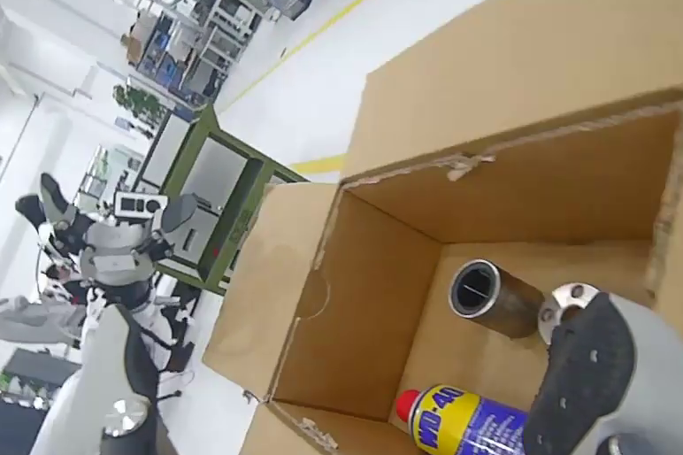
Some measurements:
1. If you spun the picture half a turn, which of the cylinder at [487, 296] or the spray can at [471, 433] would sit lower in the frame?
The cylinder
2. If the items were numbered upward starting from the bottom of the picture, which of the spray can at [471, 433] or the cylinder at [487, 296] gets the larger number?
The cylinder
